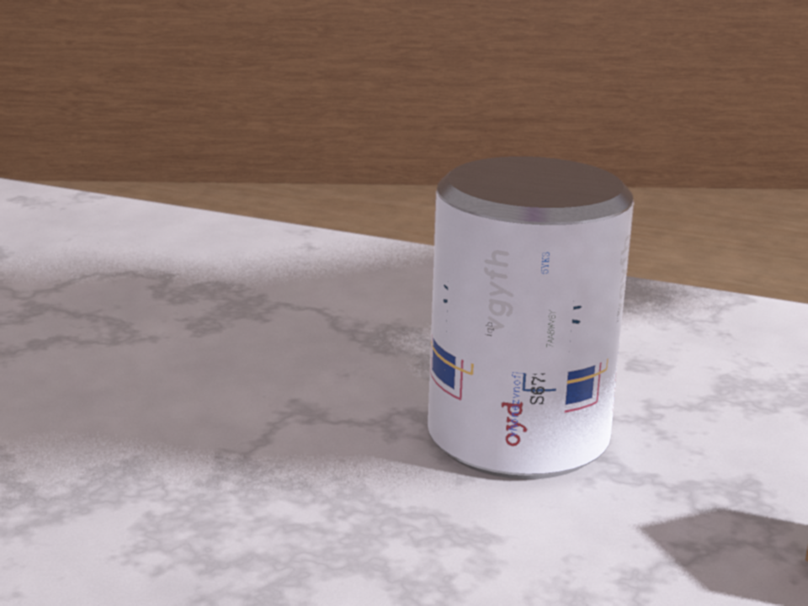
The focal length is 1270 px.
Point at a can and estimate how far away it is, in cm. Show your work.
Pixel: (527, 314)
Endpoints: (507, 477), (538, 157)
Apparent size = √((538 - 507)² + (477 - 157)²) = 321 px
Real size ≈ 12.6 cm
Depth = focal length × real size / apparent size = 1270 × 12.6 / 321 = 49.9 cm
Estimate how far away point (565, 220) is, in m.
0.45
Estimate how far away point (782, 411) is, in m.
0.55
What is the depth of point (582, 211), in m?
0.45
